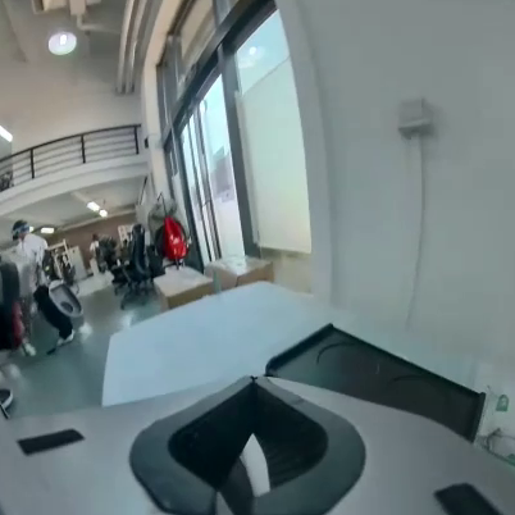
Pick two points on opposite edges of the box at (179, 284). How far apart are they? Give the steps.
True span: about 29.5 cm
Edges: (158, 291), (207, 277)
Span in pixels = sqrt((207 - 158)^2 + (291 - 277)^2) = 51 px
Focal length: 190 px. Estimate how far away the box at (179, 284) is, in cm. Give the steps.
Depth = focal length * true span / span in pixels = 190 * 29.5 / 51 = 109.9 cm
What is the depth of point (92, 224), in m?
3.828
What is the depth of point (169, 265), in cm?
290.2
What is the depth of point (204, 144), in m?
1.891
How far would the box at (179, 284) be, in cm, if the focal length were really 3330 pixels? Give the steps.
Depth = focal length * true span / span in pixels = 3330 * 29.5 / 51 = 1926.2 cm
